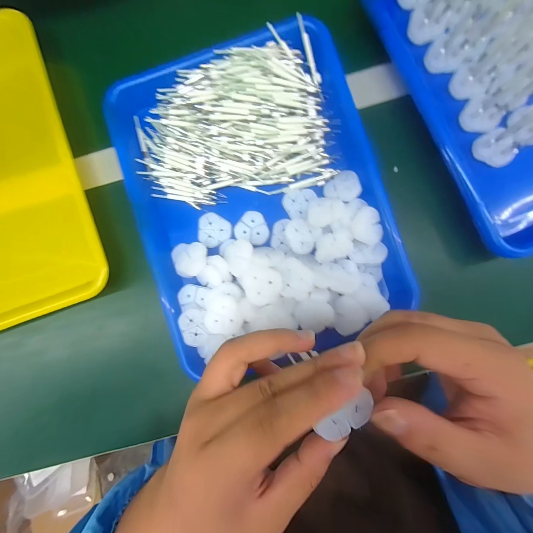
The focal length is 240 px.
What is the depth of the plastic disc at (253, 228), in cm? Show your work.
Edge pixels: (233, 230), (269, 230)
True size ≈ 3.9 cm
Size in pixels = 269 - 233 = 36 px
Depth = focal length × true size / size in pixels = 240 × 3.9 / 36 = 26.0 cm
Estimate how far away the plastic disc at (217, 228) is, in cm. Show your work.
Edge pixels: (212, 212), (212, 248)
True size ≈ 4.0 cm
Size in pixels = 248 - 212 = 36 px
Depth = focal length × true size / size in pixels = 240 × 4.0 / 36 = 26.7 cm
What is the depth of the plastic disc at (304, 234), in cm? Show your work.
Edge pixels: (284, 229), (315, 245)
True size ≈ 3.7 cm
Size in pixels = √((315 - 284)² + (245 - 229)²) = 35 px
Depth = focal length × true size / size in pixels = 240 × 3.7 / 35 = 25.4 cm
